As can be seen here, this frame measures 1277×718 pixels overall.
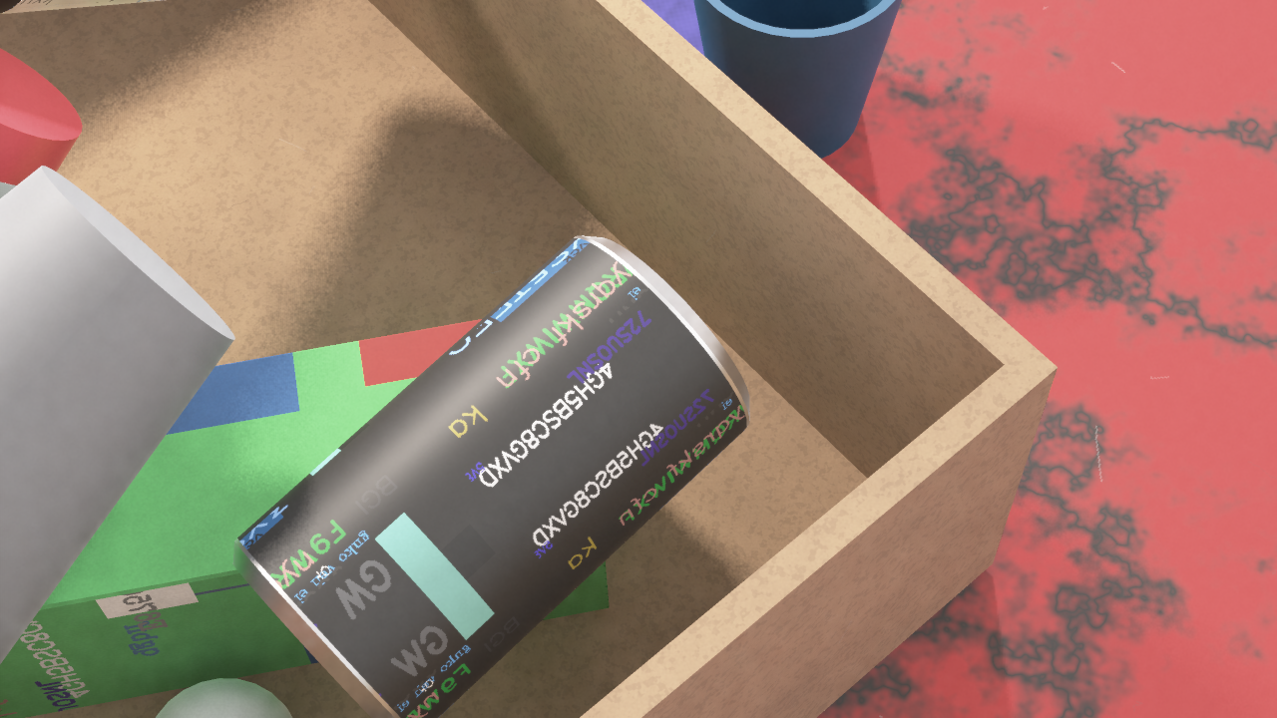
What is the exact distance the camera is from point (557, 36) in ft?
1.94

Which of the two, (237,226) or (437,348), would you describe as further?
(237,226)

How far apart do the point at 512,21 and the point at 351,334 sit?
113mm

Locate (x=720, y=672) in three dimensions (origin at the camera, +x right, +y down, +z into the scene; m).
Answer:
(0.019, 0.074, 0.470)

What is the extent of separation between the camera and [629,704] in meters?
0.45

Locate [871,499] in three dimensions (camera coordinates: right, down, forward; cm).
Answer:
(5.6, 3.4, 47.6)

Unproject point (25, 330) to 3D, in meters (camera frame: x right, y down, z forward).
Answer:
(-0.138, -0.006, 0.448)

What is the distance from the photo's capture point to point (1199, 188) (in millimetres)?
665

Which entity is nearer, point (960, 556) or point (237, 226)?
point (960, 556)

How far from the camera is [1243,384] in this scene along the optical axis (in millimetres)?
628

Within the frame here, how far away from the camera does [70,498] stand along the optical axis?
461mm

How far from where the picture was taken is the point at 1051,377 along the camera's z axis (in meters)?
0.49

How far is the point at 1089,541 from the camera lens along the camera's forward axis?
1.975ft

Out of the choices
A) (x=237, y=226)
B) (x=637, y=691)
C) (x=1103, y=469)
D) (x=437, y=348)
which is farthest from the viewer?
(x=237, y=226)

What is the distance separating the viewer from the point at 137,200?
0.67 metres

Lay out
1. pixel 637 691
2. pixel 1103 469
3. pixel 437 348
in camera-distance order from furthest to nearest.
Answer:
pixel 1103 469, pixel 437 348, pixel 637 691

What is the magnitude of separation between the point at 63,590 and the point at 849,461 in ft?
0.78

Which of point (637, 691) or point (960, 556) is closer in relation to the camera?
point (637, 691)

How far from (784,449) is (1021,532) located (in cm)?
7.6

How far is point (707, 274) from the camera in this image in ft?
2.00

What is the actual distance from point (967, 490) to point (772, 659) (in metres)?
0.07

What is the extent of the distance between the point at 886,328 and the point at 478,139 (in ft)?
0.65

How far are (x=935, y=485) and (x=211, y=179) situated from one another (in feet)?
0.97
